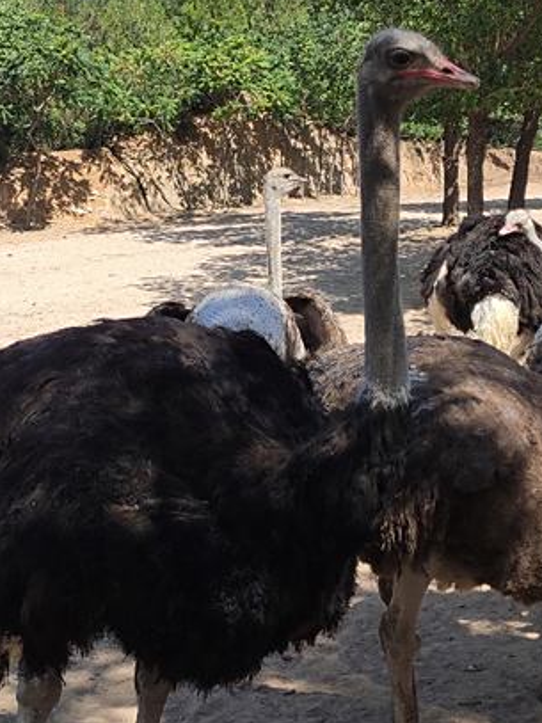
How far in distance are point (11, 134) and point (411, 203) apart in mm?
9247

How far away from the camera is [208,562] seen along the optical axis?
2782 millimetres

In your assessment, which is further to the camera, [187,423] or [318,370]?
[318,370]

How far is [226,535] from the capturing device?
9.27ft

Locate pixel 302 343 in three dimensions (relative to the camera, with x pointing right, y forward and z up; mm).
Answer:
(174, 6720, 98)

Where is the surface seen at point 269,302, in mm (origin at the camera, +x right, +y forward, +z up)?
(-8, 6309, 299)

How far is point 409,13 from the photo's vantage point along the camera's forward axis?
40.6ft

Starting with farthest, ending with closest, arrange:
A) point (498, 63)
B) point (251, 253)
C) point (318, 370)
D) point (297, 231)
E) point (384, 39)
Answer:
1. point (297, 231)
2. point (251, 253)
3. point (498, 63)
4. point (318, 370)
5. point (384, 39)

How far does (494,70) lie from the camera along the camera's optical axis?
499 inches

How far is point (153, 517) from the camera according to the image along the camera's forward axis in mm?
2822

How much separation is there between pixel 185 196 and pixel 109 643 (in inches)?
867

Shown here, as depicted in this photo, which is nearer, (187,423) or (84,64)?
(187,423)

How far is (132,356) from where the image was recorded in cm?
329

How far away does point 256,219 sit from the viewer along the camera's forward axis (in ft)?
78.2

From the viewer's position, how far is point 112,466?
9.52 ft

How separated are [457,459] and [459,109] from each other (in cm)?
1132

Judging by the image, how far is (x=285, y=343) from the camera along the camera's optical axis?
6.14 m

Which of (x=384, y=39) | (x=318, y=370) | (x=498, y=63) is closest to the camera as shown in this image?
(x=384, y=39)

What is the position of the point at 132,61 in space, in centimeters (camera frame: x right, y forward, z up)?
(-277, 2485, 602)

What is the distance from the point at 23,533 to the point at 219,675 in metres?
0.55

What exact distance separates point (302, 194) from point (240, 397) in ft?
83.3

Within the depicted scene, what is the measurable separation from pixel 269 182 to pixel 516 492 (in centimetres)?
538

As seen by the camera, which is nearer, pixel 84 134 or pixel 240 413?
pixel 240 413
